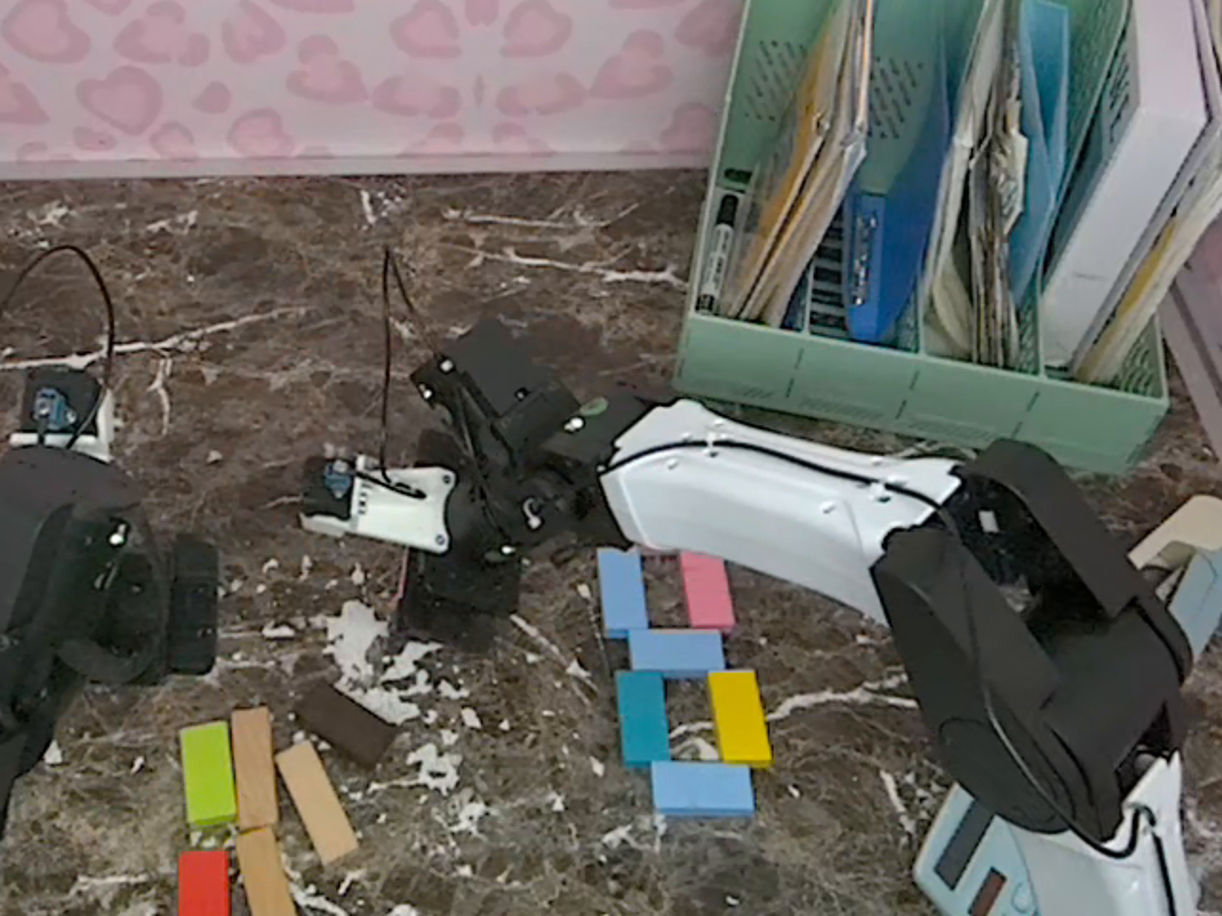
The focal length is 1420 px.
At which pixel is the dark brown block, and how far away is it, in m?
(325, 711), 0.915 m
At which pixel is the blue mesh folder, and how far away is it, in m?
(886, 208), 1.199 m
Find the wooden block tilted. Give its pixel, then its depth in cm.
(322, 810), 87.1 cm
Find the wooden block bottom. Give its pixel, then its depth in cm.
(267, 878), 85.0 cm
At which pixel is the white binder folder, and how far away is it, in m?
(1188, 118), 0.890 m
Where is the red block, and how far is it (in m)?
(206, 880), 0.853 m
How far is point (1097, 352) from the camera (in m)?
1.048
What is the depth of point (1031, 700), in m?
0.531
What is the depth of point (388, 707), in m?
0.924
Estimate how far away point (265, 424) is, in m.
1.073
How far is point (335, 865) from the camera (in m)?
0.858
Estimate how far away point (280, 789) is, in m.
0.880
